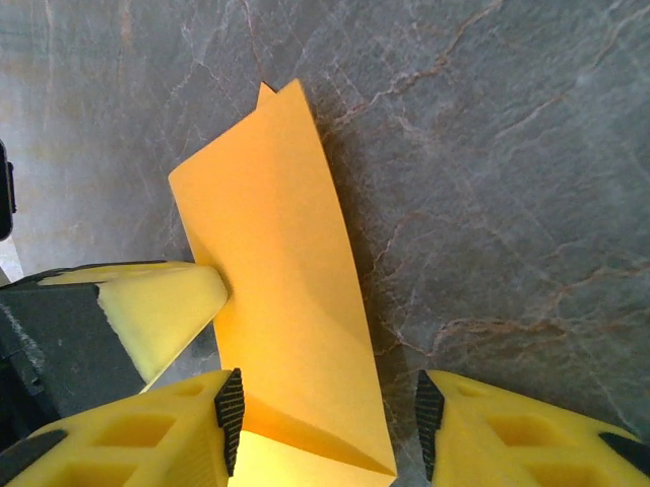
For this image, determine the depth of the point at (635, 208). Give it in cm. 6.1cm.
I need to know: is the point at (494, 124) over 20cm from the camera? Nope.
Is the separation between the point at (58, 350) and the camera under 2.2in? Nope.
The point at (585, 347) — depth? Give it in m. 0.070m.
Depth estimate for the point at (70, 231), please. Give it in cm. 31.4cm.
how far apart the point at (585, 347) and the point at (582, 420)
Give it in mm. 12mm.
